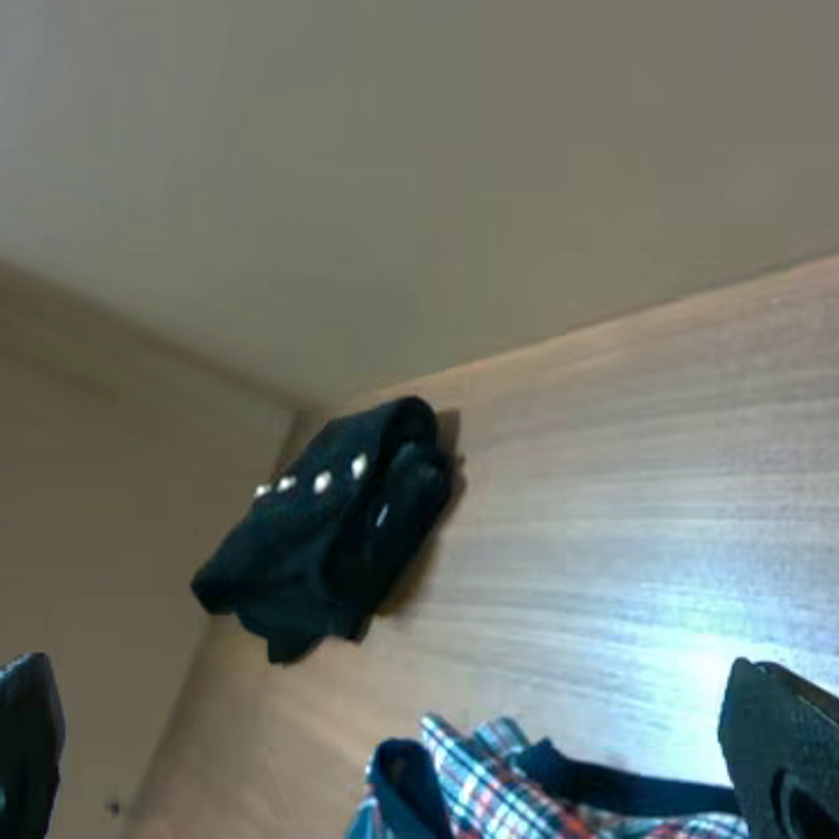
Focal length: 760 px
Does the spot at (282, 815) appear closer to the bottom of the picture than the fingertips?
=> yes
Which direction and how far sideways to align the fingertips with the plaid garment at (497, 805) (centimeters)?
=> 4 to the right
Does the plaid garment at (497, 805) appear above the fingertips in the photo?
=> no
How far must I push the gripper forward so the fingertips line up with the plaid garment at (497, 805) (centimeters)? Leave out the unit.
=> 16
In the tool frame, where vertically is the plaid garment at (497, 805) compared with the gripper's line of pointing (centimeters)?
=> 23 down
